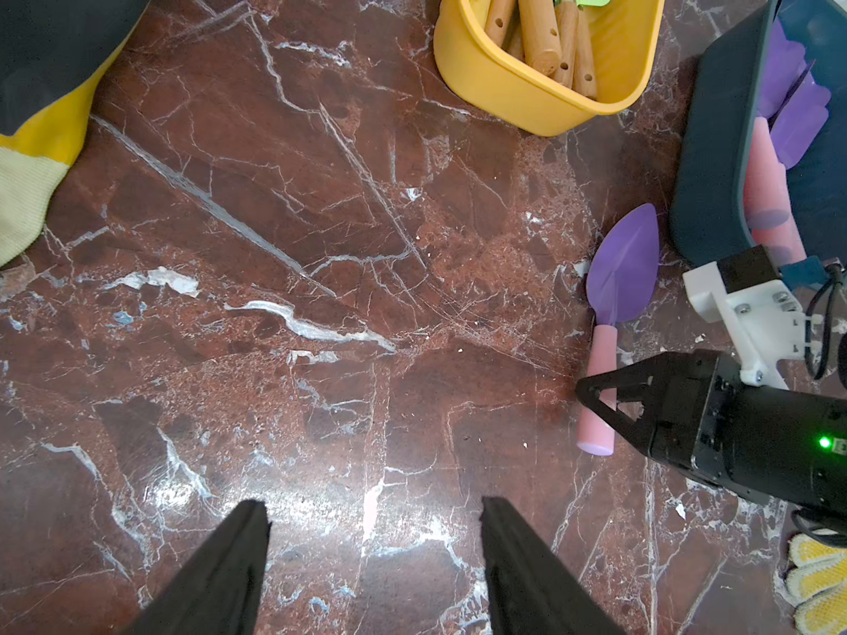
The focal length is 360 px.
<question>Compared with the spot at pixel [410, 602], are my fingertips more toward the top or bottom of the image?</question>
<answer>The fingertips are nearer the top of the image than the spot at pixel [410, 602].</answer>
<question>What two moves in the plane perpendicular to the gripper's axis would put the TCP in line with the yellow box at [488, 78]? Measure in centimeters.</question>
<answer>In the tool frame, pointing the fingers straight at the yellow box at [488, 78] calls for a shift of 8.3 cm to the right and 11.5 cm up.</answer>
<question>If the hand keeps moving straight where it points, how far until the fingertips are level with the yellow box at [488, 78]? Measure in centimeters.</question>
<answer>Around 23.5 cm forward.</answer>
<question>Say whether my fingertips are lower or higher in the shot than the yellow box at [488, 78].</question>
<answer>The fingertips are lower in the shot.</answer>
